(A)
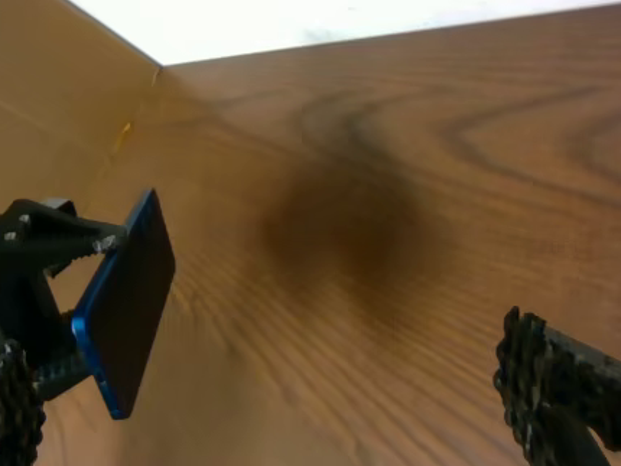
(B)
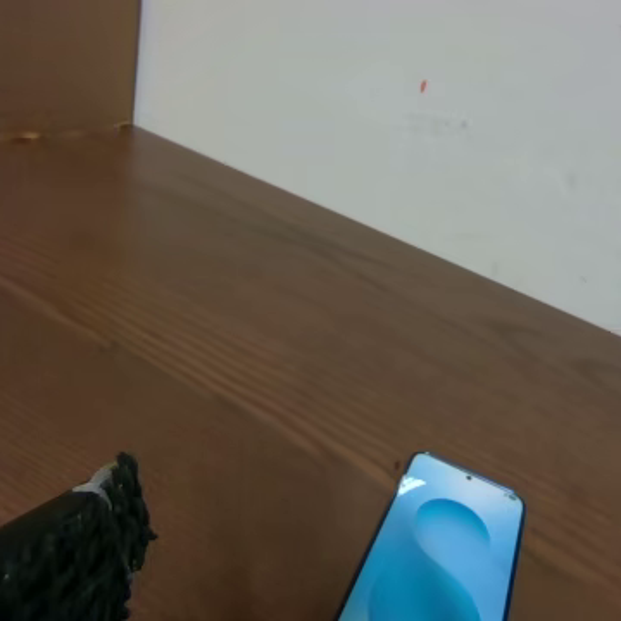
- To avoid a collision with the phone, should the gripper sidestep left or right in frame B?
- left
